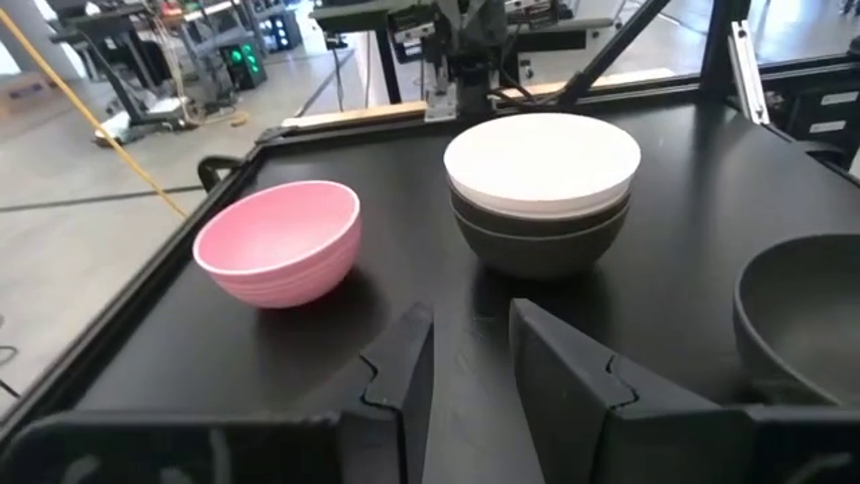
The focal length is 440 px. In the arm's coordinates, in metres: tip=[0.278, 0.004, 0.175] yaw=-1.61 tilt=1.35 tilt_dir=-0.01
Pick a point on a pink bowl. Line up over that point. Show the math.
Pink bowl: pixel (276, 246)
Spot straight below the gripper: below the picture
Gap right in the picture: about -0.199 m
Gap up in the picture: about 0.302 m
Picture right, in the arm's axes = (cos(yaw), sin(yaw)) = (cos(-1.61), sin(-1.61)) = (-0.039, -0.999)
Picture up, in the arm's axes = (-sin(yaw), cos(yaw)) = (0.999, -0.039)
Move = gap right * picture right + gap up * picture up = -0.199 * (-0.039, -0.999) + 0.302 * (0.999, -0.039) = (0.309, 0.187) m
New position = tip + move = (0.278, 0.004) + (0.309, 0.187) = (0.587, 0.191) m
Length of the move = sqrt(0.309^2 + 0.187^2) = 0.361 m
Lined up to begin with (within 0.02 m)? 0.361 >= 0.02, so no
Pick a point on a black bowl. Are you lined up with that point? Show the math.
Black bowl: pixel (530, 257)
Spot straight below the gripper: below the picture
Gap right in the picture: about 0.046 m
Gap up in the picture: about 0.196 m
Picture right, in the arm's axes = (cos(yaw), sin(yaw)) = (cos(-1.61), sin(-1.61)) = (-0.039, -0.999)
Picture up, in the arm's axes = (-sin(yaw), cos(yaw)) = (0.999, -0.039)
Move = gap right * picture right + gap up * picture up = 0.046 * (-0.039, -0.999) + 0.196 * (0.999, -0.039) = (0.194, -0.054) m
New position = tip + move = (0.278, 0.004) + (0.194, -0.054) = (0.472, -0.050) m
Length of the move = sqrt(0.194^2 + (-0.054)^2) = 0.201 m
Lined up (within 0.02 m)? 0.201 >= 0.02, so no
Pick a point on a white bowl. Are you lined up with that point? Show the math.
White bowl: pixel (544, 166)
Spot straight below the gripper: below the picture
Gap right in the picture: about 0.073 m
Gap up in the picture: about 0.265 m
Picture right, in the arm's axes = (cos(yaw), sin(yaw)) = (cos(-1.61), sin(-1.61)) = (-0.039, -0.999)
Picture up, in the arm's axes = (-sin(yaw), cos(yaw)) = (0.999, -0.039)
Move = gap right * picture right + gap up * picture up = 0.073 * (-0.039, -0.999) + 0.265 * (0.999, -0.039) = (0.262, -0.083) m
New position = tip + move = (0.278, 0.004) + (0.262, -0.083) = (0.540, -0.079) m
Length of the move = sqrt(0.262^2 + (-0.083)^2) = 0.275 m
Lined up (within 0.02 m)? 0.275 >= 0.02, so no
